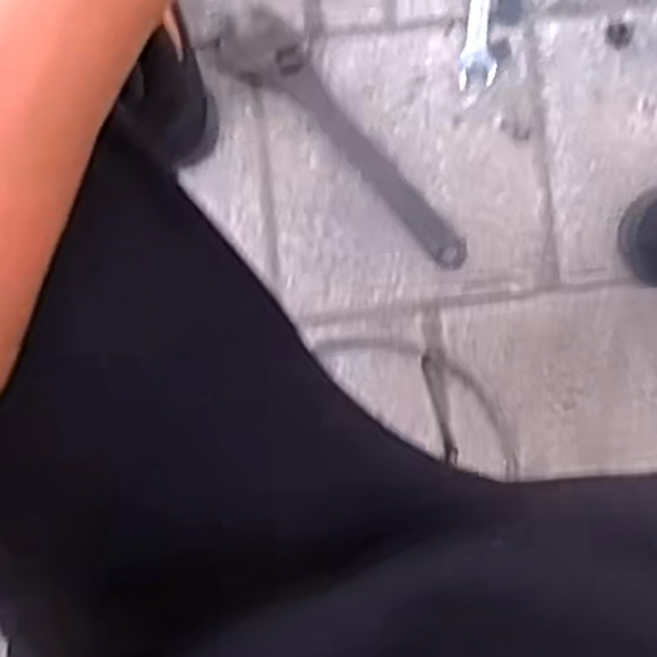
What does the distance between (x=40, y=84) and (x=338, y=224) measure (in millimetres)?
567

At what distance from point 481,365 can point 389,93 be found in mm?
262

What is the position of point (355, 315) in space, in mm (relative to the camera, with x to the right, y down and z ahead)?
(26, -15, 847)

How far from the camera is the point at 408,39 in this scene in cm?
79.8

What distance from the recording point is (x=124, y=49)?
11.82 inches

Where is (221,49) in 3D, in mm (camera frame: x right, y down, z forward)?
(-91, -239, 786)

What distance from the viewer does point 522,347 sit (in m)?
0.861

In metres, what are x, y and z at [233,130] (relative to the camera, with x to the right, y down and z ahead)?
(-0.082, -0.174, 0.812)

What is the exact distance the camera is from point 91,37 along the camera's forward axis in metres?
0.281

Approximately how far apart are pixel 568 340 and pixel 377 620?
1.780 feet

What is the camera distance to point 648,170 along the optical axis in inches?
32.47

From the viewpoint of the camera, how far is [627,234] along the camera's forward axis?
836 millimetres

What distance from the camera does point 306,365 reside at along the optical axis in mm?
455

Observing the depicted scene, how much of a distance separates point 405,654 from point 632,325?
0.582 m

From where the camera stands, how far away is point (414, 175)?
82.4cm

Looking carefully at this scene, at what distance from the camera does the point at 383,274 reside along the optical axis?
840 millimetres

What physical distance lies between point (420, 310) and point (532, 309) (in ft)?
0.338

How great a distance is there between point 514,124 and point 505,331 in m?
0.189
